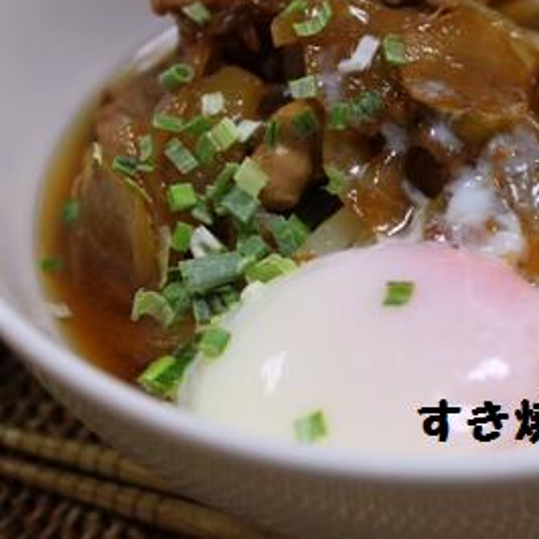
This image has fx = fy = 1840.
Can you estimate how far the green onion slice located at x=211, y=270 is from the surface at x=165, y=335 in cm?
1.4cm
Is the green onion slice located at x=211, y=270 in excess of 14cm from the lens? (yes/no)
yes
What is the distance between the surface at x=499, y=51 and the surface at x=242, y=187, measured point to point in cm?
4.8cm
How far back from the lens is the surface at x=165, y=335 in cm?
29.2cm
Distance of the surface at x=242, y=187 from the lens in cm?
29.7cm
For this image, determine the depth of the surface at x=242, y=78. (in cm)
31.2cm
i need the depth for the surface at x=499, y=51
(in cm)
30.6cm
